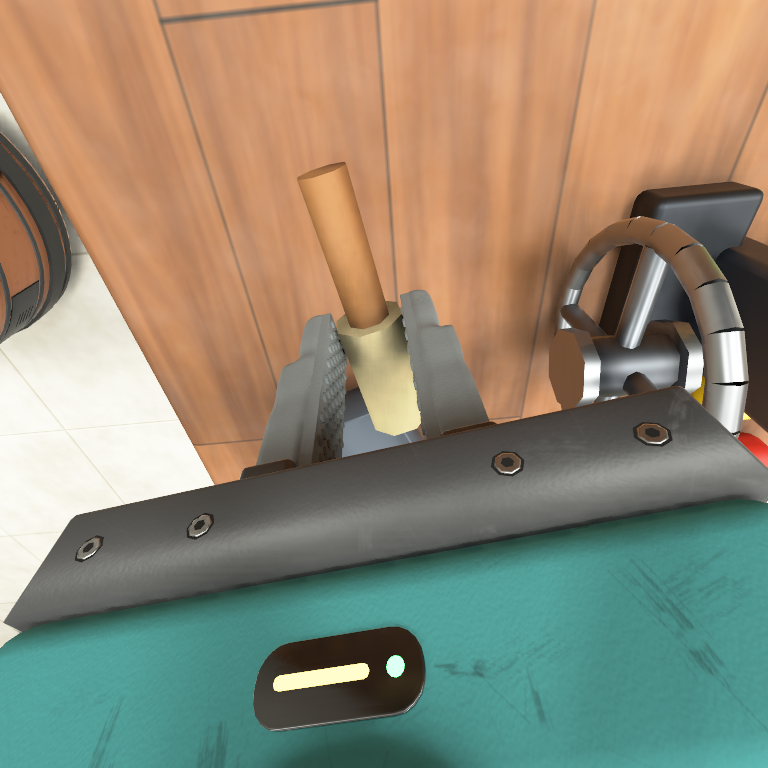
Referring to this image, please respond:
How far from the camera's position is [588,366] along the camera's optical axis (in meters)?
0.25

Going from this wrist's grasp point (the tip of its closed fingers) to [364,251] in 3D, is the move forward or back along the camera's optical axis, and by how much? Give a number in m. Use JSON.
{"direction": "back", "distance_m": 0.024}

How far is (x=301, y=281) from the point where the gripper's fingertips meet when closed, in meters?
0.21

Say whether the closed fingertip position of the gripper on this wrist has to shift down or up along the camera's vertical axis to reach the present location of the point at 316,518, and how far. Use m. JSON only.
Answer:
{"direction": "down", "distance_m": 0.043}

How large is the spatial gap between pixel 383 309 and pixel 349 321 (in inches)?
0.51

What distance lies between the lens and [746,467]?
50 millimetres

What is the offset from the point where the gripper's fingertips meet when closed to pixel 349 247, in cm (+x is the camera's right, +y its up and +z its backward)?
(-0.6, 2.0, 2.8)

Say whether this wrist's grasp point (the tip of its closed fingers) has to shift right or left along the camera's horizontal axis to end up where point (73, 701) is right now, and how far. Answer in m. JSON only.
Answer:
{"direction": "left", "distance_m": 0.033}

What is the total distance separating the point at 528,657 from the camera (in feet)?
0.13

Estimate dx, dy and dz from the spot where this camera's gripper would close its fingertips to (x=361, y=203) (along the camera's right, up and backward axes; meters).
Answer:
(-0.013, 0.116, -0.151)

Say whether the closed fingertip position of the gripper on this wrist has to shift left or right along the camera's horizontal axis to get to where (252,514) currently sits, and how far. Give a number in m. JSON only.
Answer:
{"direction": "left", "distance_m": 0.017}

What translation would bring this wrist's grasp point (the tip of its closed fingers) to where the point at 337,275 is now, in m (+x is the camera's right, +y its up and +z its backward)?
(-0.011, 0.013, 0.021)

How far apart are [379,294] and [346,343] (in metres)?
0.02

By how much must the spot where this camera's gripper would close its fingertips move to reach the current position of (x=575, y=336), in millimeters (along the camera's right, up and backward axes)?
(132, 9, -112)

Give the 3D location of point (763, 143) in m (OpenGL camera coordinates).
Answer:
(0.277, 0.175, -0.289)

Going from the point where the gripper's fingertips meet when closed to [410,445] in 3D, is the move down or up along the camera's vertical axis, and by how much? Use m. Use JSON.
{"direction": "down", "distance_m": 0.033}

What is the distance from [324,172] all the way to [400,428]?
0.319 feet

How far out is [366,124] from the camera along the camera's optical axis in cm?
27.1

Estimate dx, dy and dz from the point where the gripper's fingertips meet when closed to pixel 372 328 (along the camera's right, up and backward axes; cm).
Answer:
(0.1, -0.3, 1.2)

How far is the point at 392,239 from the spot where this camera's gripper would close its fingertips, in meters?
0.19
